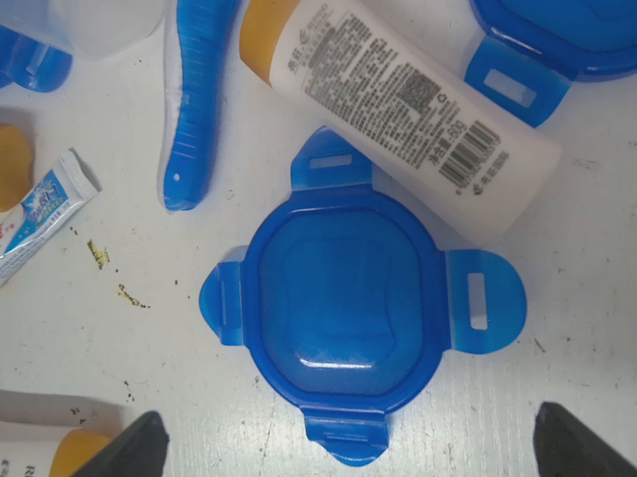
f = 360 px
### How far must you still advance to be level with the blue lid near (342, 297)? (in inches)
2.0

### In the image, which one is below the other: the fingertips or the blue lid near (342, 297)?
the fingertips

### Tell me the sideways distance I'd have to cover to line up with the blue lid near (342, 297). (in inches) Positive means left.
-0.2

